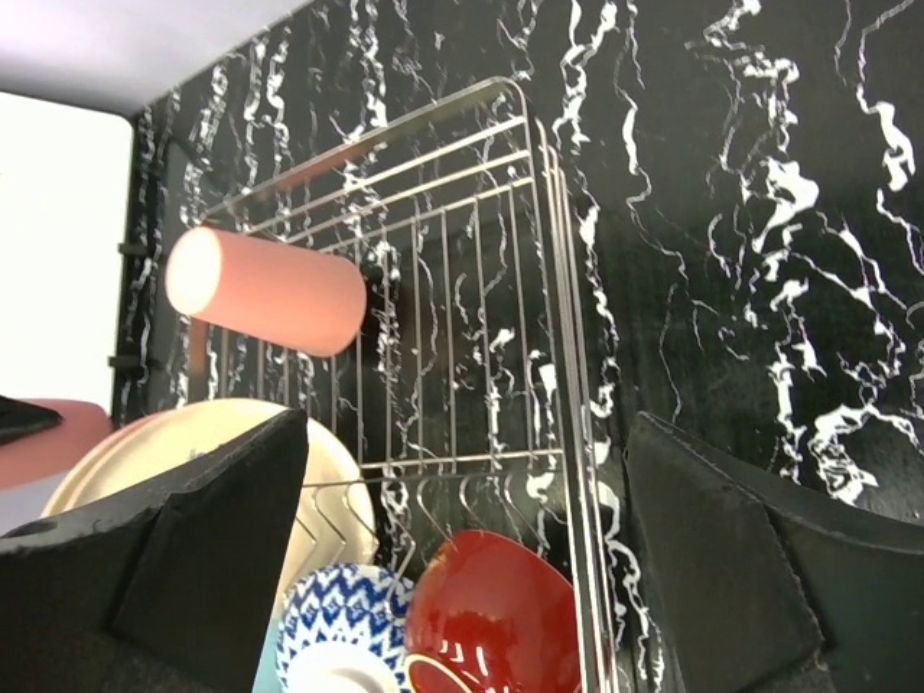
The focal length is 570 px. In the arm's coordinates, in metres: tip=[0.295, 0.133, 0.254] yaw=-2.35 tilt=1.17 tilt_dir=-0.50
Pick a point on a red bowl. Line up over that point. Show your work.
Red bowl: at (493, 621)
Going straight down, the gripper lands at: (677, 455)
Error right in the image ~ -0.071 m
Error up in the image ~ -0.083 m
Image right, in the arm's axes = (cos(yaw), sin(yaw)) = (cos(-2.35), sin(-2.35)) = (-0.703, -0.711)
Image up, in the arm's axes = (-sin(yaw), cos(yaw)) = (0.711, -0.703)
Move = error right * image right + error up * image up = -0.071 * (-0.703, -0.711) + (-0.083) * (0.711, -0.703) = (-0.009, 0.109) m
Target = tip + move = (0.295, 0.133) + (-0.009, 0.109) = (0.286, 0.242) m
Length of the move = sqrt((-0.009)**2 + 0.109**2) = 0.109 m
Lined up before the move (within 0.02 m)? 0.109 >= 0.02, so no
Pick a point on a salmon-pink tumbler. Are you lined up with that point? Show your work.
Salmon-pink tumbler: at (293, 296)
Going straight down, the gripper lands at: (677, 455)
Error right in the image ~ -0.235 m
Error up in the image ~ 0.117 m
Image right, in the arm's axes = (cos(yaw), sin(yaw)) = (cos(-2.35), sin(-2.35)) = (-0.703, -0.711)
Image up, in the arm's axes = (-sin(yaw), cos(yaw)) = (0.711, -0.703)
Move = error right * image right + error up * image up = -0.235 * (-0.703, -0.711) + 0.117 * (0.711, -0.703) = (0.248, 0.085) m
Target = tip + move = (0.295, 0.133) + (0.248, 0.085) = (0.543, 0.218) m
Length of the move = sqrt(0.248**2 + 0.085**2) = 0.262 m
Lined up (within 0.02 m)? 0.262 >= 0.02, so no
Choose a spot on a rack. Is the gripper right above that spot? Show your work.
Rack: at (456, 396)
Going straight down, the gripper lands at: (677, 455)
Error right in the image ~ -0.160 m
Error up in the image ~ 0.050 m
Image right, in the arm's axes = (cos(yaw), sin(yaw)) = (cos(-2.35), sin(-2.35)) = (-0.703, -0.711)
Image up, in the arm's axes = (-sin(yaw), cos(yaw)) = (0.711, -0.703)
Move = error right * image right + error up * image up = -0.160 * (-0.703, -0.711) + 0.050 * (0.711, -0.703) = (0.148, 0.079) m
Target = tip + move = (0.295, 0.133) + (0.148, 0.079) = (0.443, 0.212) m
Length of the move = sqrt(0.148**2 + 0.079**2) = 0.168 m
Lined up (within 0.02 m)? 0.168 >= 0.02, so no
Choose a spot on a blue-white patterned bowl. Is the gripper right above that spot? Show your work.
Blue-white patterned bowl: at (338, 627)
Going straight down, the gripper lands at: (677, 455)
Error right in the image ~ -0.174 m
Error up in the image ~ -0.097 m
Image right, in the arm's axes = (cos(yaw), sin(yaw)) = (cos(-2.35), sin(-2.35)) = (-0.703, -0.711)
Image up, in the arm's axes = (-sin(yaw), cos(yaw)) = (0.711, -0.703)
Move = error right * image right + error up * image up = -0.174 * (-0.703, -0.711) + (-0.097) * (0.711, -0.703) = (0.053, 0.192) m
Target = tip + move = (0.295, 0.133) + (0.053, 0.192) = (0.348, 0.325) m
Length of the move = sqrt(0.053**2 + 0.192**2) = 0.199 m
Lined up (within 0.02 m)? 0.199 >= 0.02, so no
